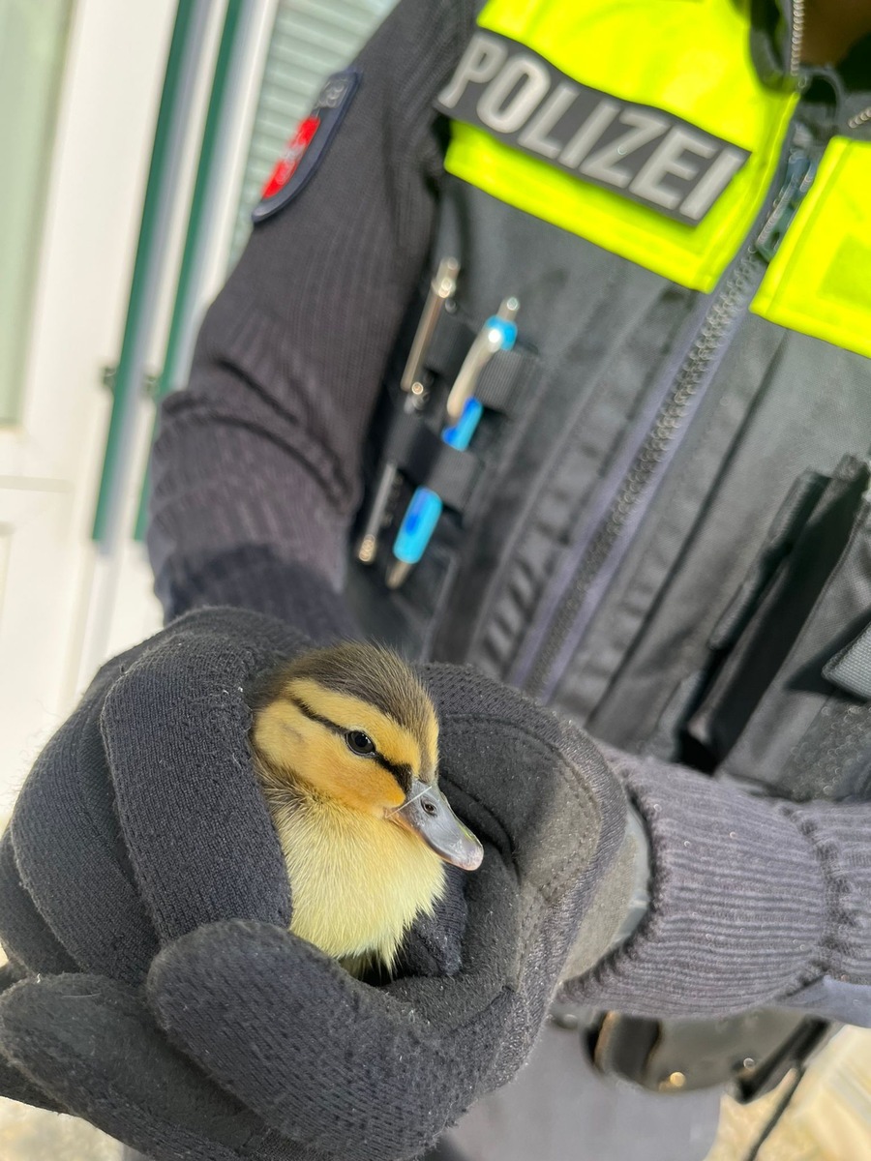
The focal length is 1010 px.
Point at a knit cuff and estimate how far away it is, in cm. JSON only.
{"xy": [713, 901], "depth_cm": 33.3}
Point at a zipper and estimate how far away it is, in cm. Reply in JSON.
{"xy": [662, 437], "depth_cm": 38.5}
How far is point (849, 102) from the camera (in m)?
0.354
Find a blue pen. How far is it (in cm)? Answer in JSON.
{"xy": [454, 437], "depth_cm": 43.8}
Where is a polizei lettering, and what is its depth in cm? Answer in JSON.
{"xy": [590, 129], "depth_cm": 38.3}
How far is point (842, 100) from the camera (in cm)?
35.4
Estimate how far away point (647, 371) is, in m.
0.386
